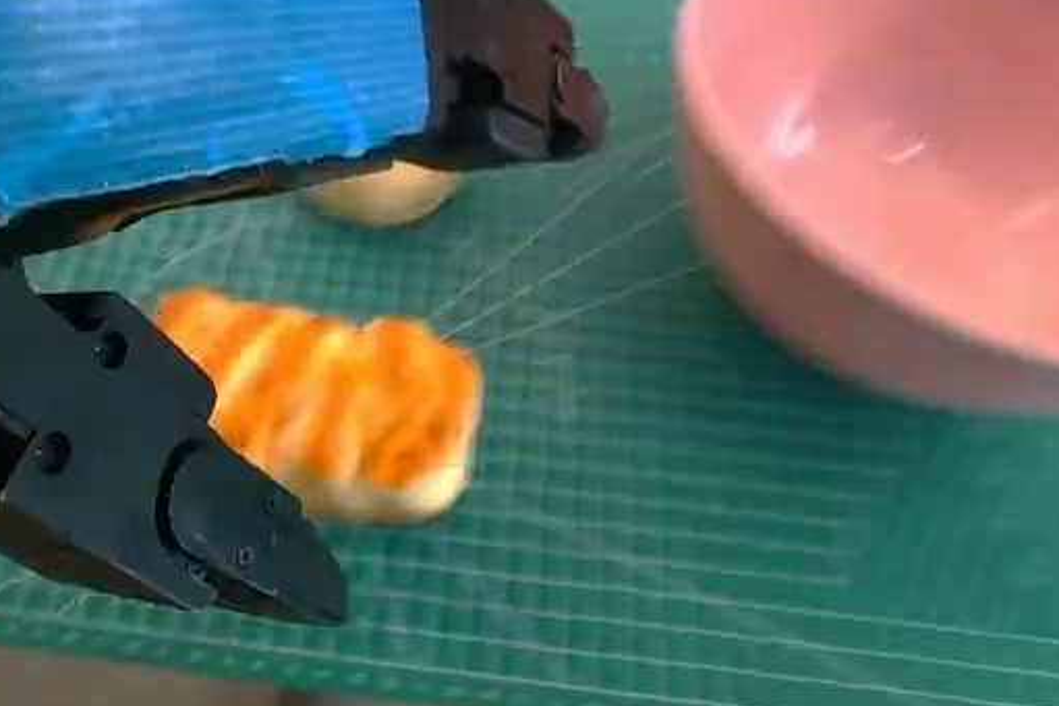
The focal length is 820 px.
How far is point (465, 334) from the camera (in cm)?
29.6
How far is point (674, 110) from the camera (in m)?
0.358
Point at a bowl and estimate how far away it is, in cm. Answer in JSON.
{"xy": [896, 181], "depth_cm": 31.4}
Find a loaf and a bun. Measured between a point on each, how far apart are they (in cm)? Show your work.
Loaf: pixel (328, 404), depth ≈ 23.2 cm
Bun: pixel (380, 193), depth ≈ 30.7 cm
Offset across the image ≈ 6.9 cm
Depth offset = 30.7 − 23.2 = 7.5 cm
Total distance = √(offset across the image² + depth offset²) = √(6.9² + 7.5²) = 10.2 cm
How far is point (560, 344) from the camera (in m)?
0.293
